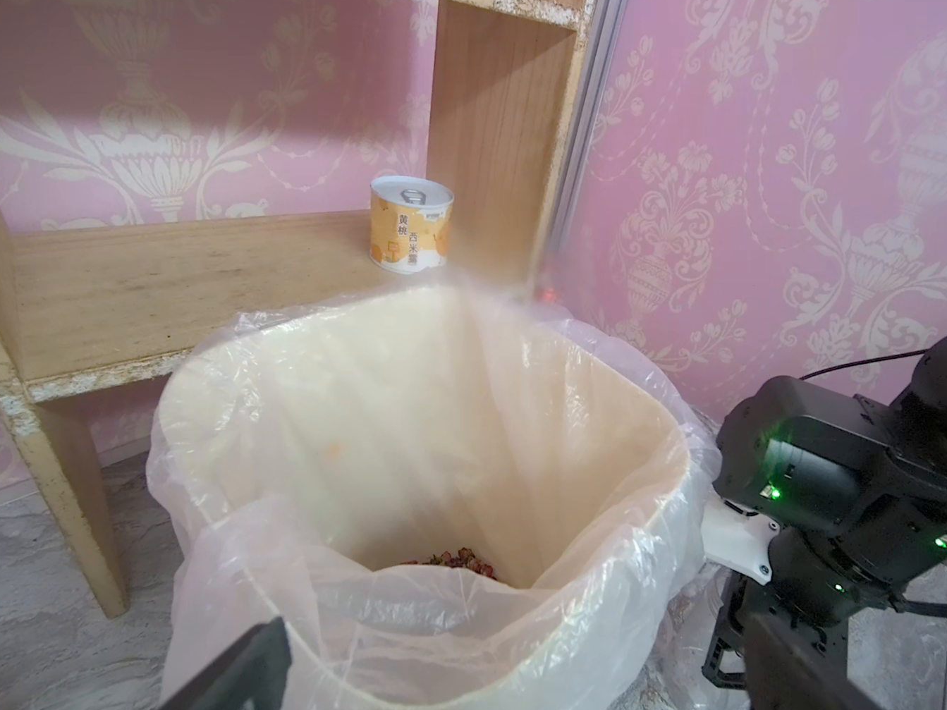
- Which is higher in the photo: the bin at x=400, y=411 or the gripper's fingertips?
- the bin at x=400, y=411
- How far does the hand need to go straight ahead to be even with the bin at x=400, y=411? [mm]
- ~231 millimeters
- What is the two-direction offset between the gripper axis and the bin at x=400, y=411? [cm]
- left: 8.3 centimeters, down: 9.0 centimeters
